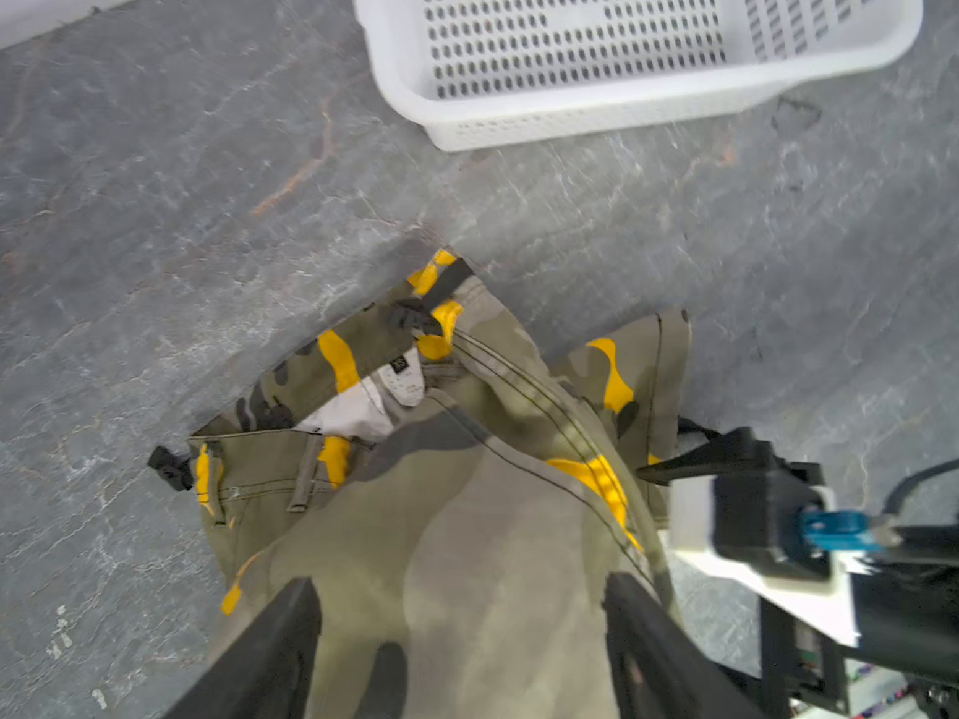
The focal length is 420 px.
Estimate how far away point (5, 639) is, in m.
0.313
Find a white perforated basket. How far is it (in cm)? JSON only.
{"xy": [493, 70], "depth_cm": 35.5}
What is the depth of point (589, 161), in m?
0.361
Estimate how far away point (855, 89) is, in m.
0.379
